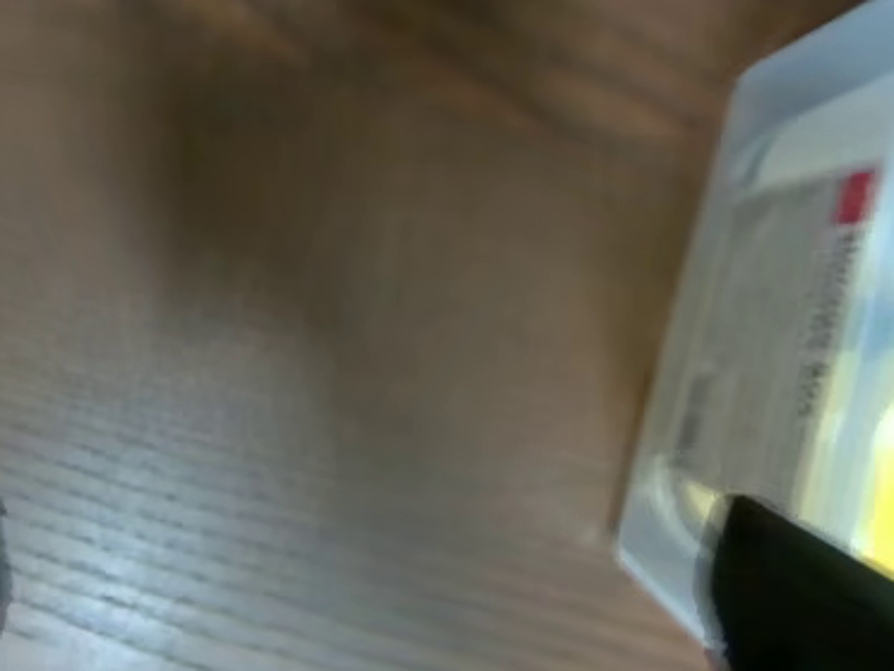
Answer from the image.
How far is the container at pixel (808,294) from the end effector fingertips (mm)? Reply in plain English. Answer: Right now, the container at pixel (808,294) is 128 millimeters from the gripper tips.
